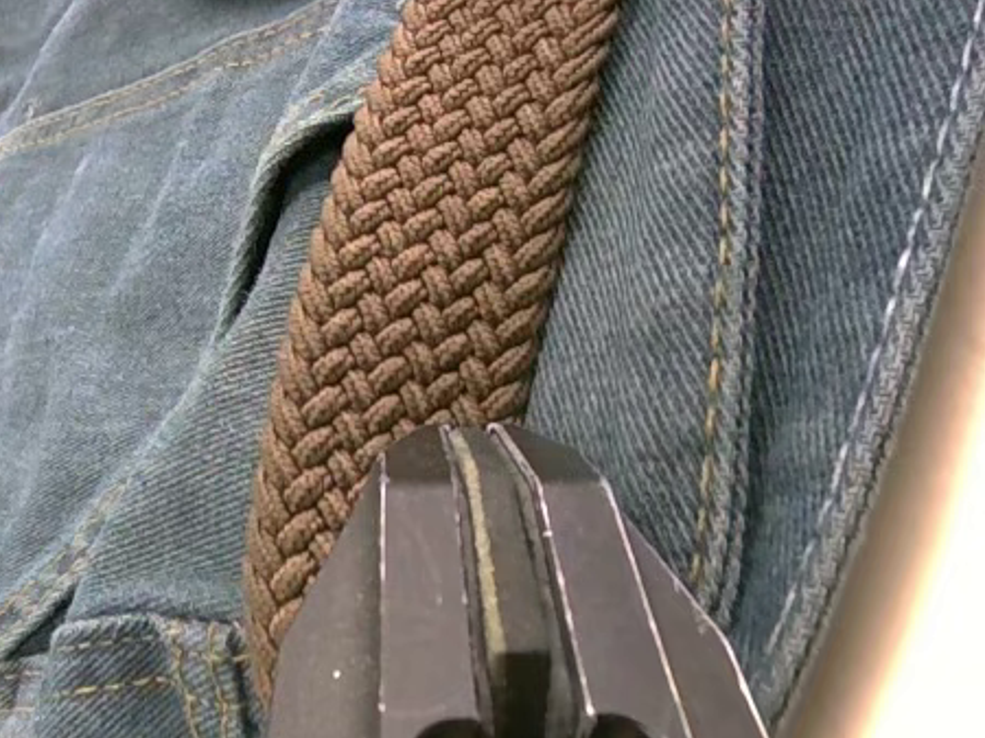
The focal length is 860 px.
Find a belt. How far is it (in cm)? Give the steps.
Location: (447, 220)
Edge pixels: (301, 272), (541, 331)
Size in pixels = √((541 − 301)² + (331 − 272)²) = 247 px
Actual size ≈ 3.3 cm
Depth = focal length × actual size / size in pixels = 860 × 3.3 / 247 = 11.5 cm
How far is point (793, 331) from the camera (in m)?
0.090
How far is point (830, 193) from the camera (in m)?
0.093
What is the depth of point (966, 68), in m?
0.089
